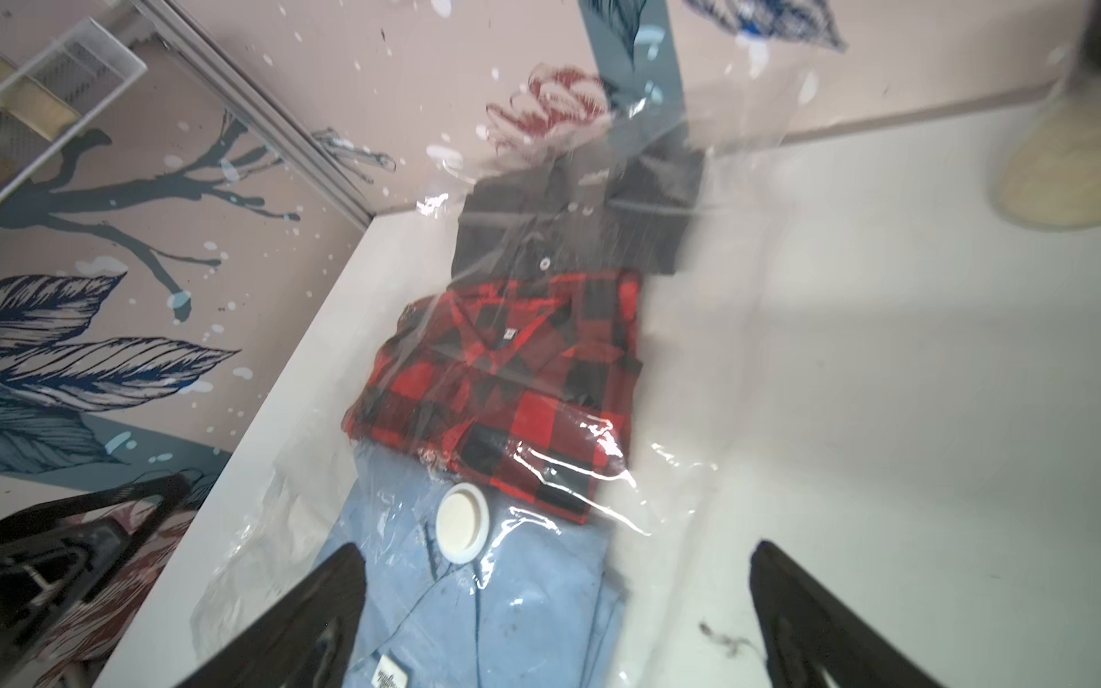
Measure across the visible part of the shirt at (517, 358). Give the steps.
Real size ~ 18.8 cm
Edges: (471, 480), (548, 278)
Apparent size = sqrt((548 - 471)**2 + (480 - 278)**2) = 216 px
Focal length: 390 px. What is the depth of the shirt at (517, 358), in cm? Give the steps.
Depth = focal length * real size / apparent size = 390 * 18.8 / 216 = 33.9 cm
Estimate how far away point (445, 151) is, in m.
0.59
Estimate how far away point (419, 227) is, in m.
0.62
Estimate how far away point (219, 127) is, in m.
0.58
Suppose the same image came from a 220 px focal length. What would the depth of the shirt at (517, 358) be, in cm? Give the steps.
Depth = focal length * real size / apparent size = 220 * 18.8 / 216 = 19.1 cm
